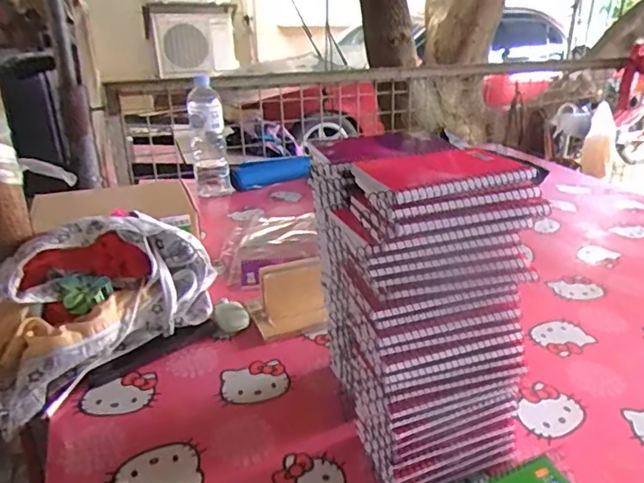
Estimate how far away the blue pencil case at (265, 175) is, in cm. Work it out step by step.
Edges: (230, 179), (310, 164)
True span ≈ 19.9 cm
Span in the image = √((310 − 230)² + (179 − 164)²) = 81 px
Focal length ≈ 550 px
Distance from the camera = focal length × true span / span in the image = 550 × 19.9 / 81 = 135.1 cm
